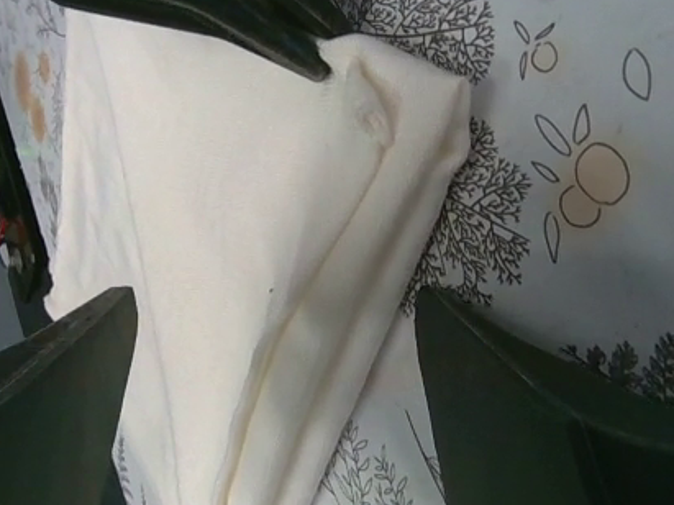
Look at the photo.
The lateral shift required before the jaws line up with the cloth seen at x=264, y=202 is 0.4cm left.
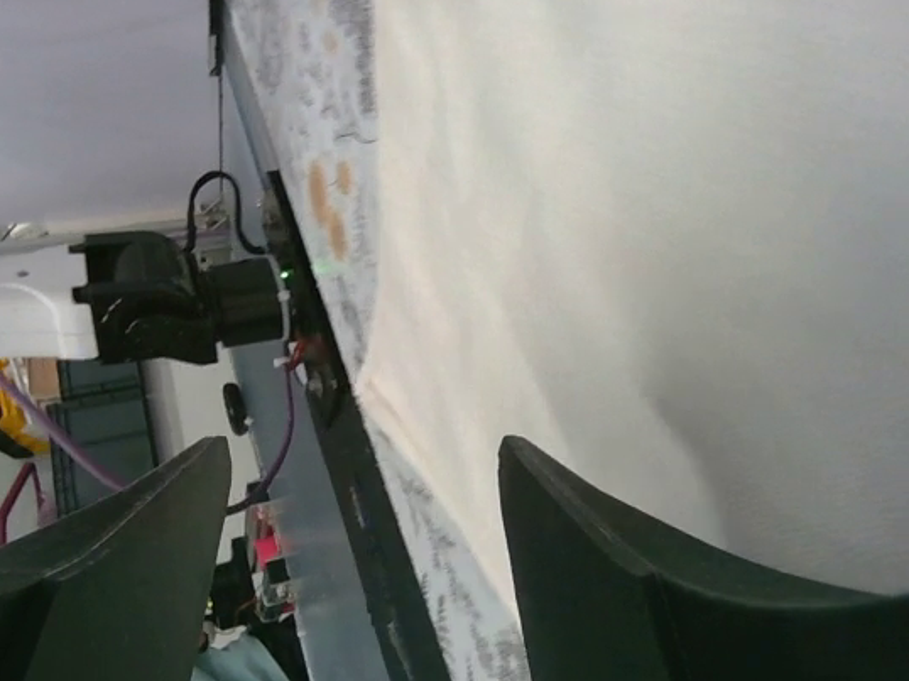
The lateral shift required before the jaws line up with the cloth seen at x=644, y=152 is 6.2cm right.
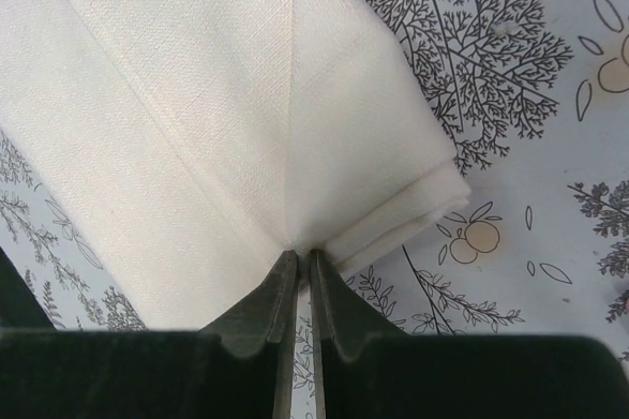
The lateral shift required before the jaws line up with the cloth seen at x=195, y=94 is 3.8cm left.
